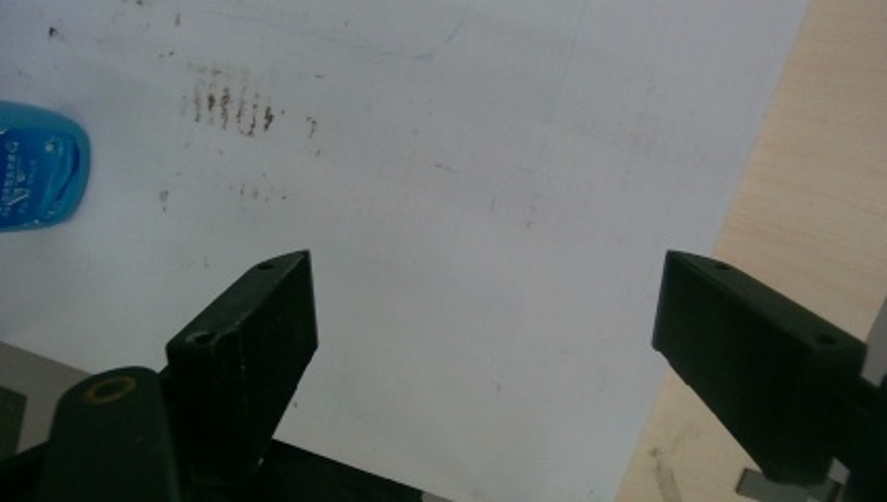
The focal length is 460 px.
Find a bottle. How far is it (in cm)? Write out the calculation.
Location: (36, 166)
Endpoints: (44, 109), (44, 226)
Apparent size = 226 - 109 = 117 px
True size ~ 8.4 cm
Distance from the camera = focal length * true size / apparent size = 460 * 8.4 / 117 = 33.0 cm
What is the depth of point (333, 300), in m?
0.331
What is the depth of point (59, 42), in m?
0.336
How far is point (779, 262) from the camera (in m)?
0.285
